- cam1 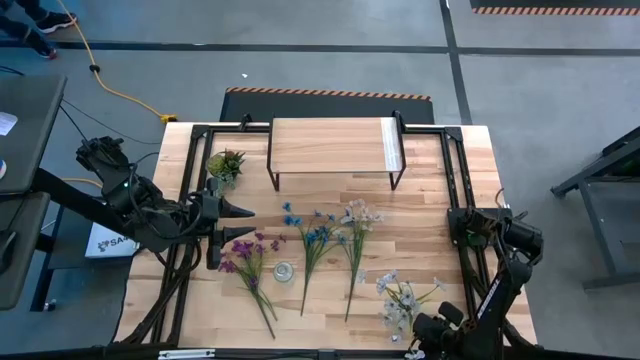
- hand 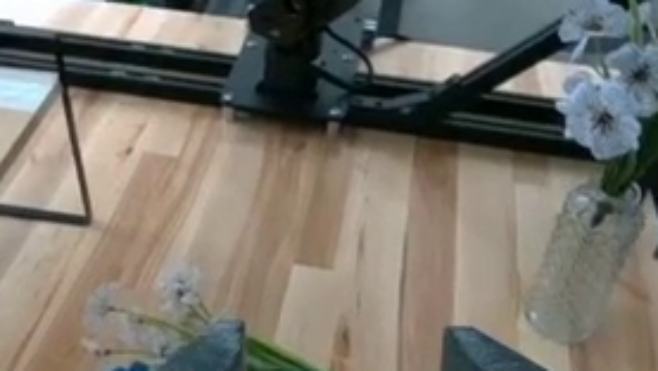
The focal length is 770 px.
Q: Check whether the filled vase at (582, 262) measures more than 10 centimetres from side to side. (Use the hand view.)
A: no
